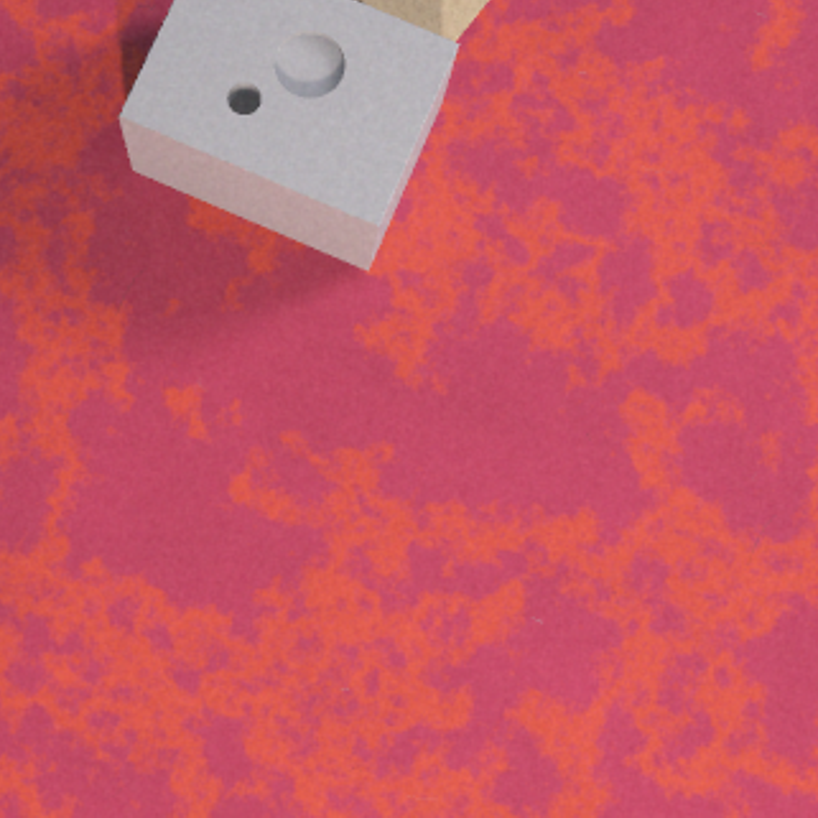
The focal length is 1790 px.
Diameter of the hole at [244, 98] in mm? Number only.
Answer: 14
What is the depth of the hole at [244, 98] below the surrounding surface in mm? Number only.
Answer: 15
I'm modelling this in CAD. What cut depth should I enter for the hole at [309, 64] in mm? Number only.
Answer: 4
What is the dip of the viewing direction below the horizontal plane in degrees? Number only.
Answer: 80
